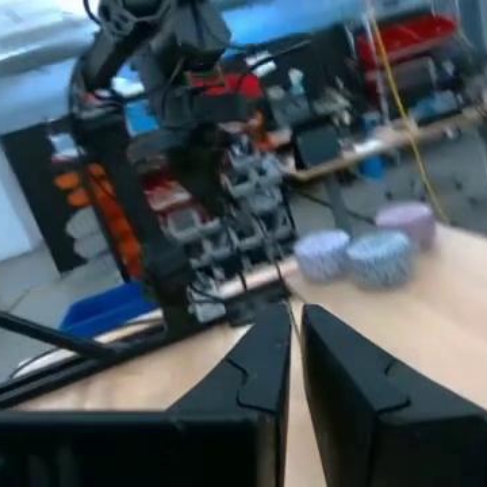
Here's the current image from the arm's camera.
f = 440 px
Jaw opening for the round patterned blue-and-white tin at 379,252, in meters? Close to 0.062 m.
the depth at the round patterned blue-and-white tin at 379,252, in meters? Maybe 0.405 m.
